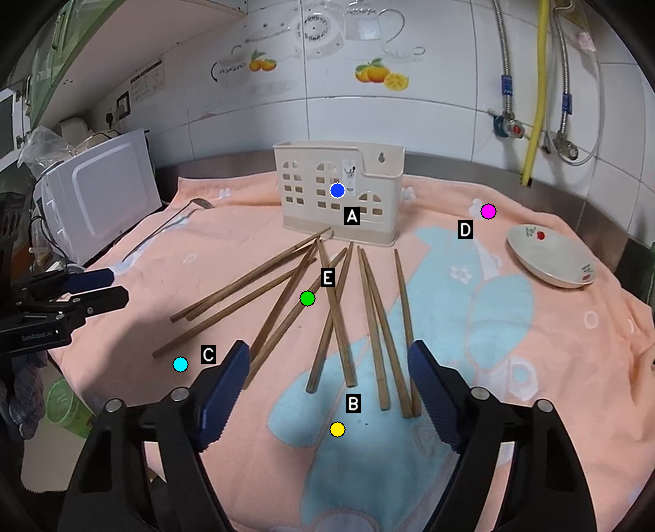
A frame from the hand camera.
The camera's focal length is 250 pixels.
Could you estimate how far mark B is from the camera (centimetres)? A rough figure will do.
Mark B sits about 17 centimeters away.
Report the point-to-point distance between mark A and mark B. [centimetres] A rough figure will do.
It comes to 30 centimeters.
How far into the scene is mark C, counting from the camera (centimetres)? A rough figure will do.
It's 21 centimeters away.
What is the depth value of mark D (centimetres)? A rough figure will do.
Maybe 41 centimeters.
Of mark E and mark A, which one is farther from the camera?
Looks like mark A.
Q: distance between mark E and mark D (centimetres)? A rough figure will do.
It comes to 39 centimeters.
